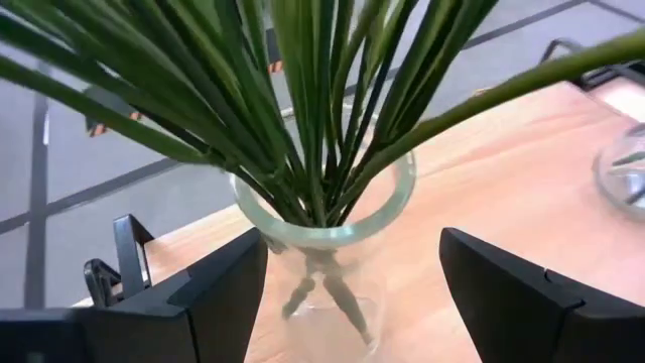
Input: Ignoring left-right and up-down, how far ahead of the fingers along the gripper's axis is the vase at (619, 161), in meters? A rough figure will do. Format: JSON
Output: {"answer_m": 0.18}
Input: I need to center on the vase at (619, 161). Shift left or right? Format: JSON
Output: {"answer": "right"}
